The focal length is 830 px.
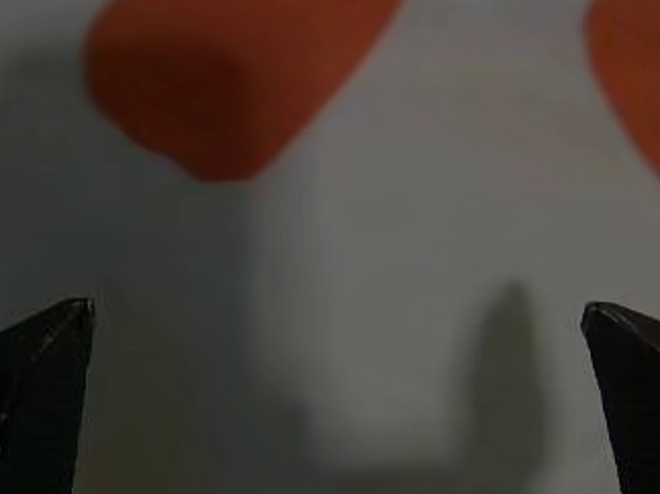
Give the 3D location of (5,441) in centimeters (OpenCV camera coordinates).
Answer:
(-3.1, 1.8, 7.7)

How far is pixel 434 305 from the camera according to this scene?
0.14 metres

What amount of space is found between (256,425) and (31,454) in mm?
56

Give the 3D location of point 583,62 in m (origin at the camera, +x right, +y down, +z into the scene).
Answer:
(0.045, -0.033, 0.149)

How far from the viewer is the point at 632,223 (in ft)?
0.48

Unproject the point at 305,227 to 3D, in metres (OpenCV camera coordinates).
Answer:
(-0.004, -0.003, 0.138)

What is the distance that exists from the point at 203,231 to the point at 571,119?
2.64 inches

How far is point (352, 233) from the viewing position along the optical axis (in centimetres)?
13.9

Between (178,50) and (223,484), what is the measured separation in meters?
0.07

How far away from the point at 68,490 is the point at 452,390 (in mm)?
68

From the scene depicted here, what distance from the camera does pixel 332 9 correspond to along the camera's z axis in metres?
0.14

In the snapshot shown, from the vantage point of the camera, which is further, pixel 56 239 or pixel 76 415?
pixel 56 239

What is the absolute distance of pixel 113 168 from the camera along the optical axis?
0.444 feet

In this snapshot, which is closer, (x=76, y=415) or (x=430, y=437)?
(x=76, y=415)

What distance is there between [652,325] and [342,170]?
0.183 ft

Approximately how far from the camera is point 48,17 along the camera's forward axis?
138 millimetres

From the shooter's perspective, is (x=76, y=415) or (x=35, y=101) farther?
(x=35, y=101)

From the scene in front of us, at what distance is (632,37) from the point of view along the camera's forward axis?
0.15 metres

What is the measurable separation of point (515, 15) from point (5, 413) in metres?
0.11

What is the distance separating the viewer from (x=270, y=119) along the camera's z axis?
0.14 meters

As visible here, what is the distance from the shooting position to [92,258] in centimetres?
13.4
